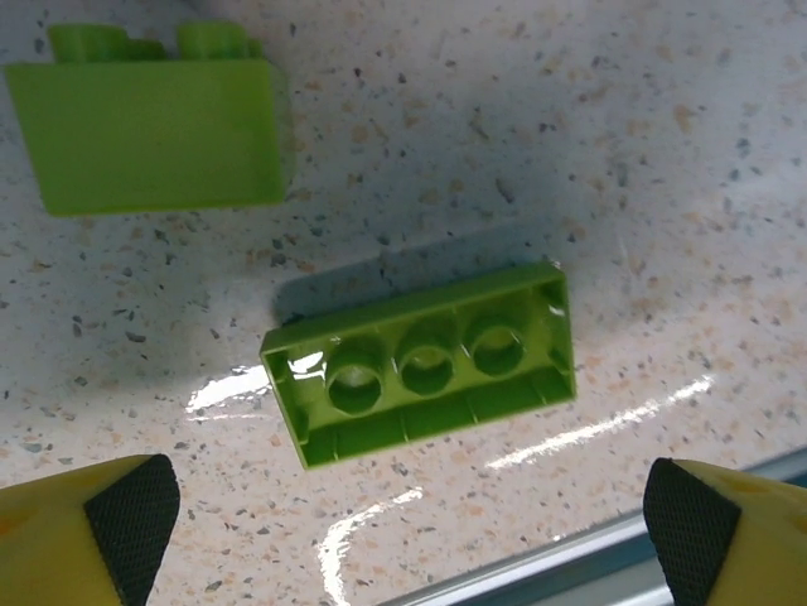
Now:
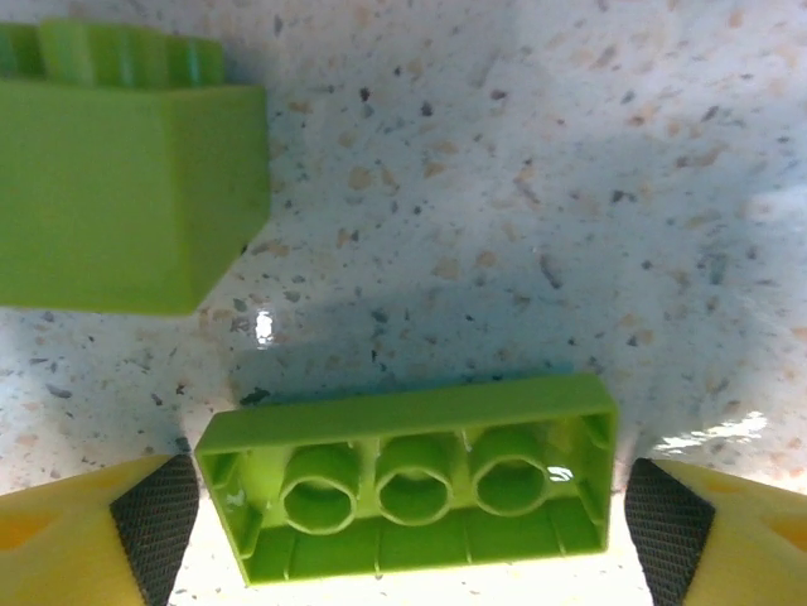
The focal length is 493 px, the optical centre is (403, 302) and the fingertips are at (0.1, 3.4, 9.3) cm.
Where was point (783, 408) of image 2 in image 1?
[689, 279]
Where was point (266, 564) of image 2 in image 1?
[319, 449]
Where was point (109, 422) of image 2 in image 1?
[176, 359]
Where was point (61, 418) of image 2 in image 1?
[137, 361]
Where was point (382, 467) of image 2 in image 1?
[400, 353]
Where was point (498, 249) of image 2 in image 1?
[464, 177]
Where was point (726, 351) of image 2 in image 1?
[640, 238]
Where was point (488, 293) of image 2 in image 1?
[461, 212]
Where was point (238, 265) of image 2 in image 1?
[275, 211]
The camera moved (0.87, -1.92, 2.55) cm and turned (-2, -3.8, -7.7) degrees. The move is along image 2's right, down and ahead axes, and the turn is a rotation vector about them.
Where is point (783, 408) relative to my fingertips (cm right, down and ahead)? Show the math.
Match in image 1: (689, 279)
Lens distortion: small
Without the rotation = (689, 279) rotated by (2, 3.8, 7.7) degrees = (736, 303)
Parallax in y = 303 - 408 = -105 px
Pixels from centre = 303 - 302 = 1 px
Depth = (focal length × move down - pixels from centre × move ahead) / parallax = (493 × (-1.92) - 1 × 2.55) / (-105) = (-946.56 - 2.55) / (-105) = -949.11 / (-105) = 9.0 cm
Right of the camera = (x - centre x) × depth / focal length = (783 - 403) × 9.0 / 493 = 6.9 cm
Down from the camera = (y - centre y) × depth / focal length = (408 - 302) × 9.0 / 493 = 1.9 cm
Offset = (right, down, depth) - fingertips = (6.9, 1.9, 9.0) - (0.1, 3.4, 9.3) = (6.8, -1.5, -0.3) cm
Between the fingers? no
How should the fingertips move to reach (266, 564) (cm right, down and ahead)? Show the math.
Match in image 1: (319, 449)
Lens distortion: small
Without the rotation = (319, 449) rotated by (2, 3.8, 7.7) degrees = (335, 419)
Parallax in y = 419 - 564 = -145 px
Pixels from centre = 419 - 302 = 117 px
Depth = (focal length × move down - pixels from centre × move ahead) / parallax = (493 × (-1.92) - 117 × 2.55) / (-145) = (-946.56 - 298.35) / (-145) = -1244.91 / (-145) = 8.6 cm
Right of the camera = (x - centre x) × depth / focal length = (266 - 403) × 8.6 / 493 = -2.4 cm
Down from the camera = (y - centre y) × depth / focal length = (564 - 302) × 8.6 / 493 = 4.6 cm
Offset = (right, down, depth) - fingertips = (-2.4, 4.6, 8.6) - (0.1, 3.4, 9.3) = (-2.5, 1.2, -0.7) cm
Between the fingers? maybe
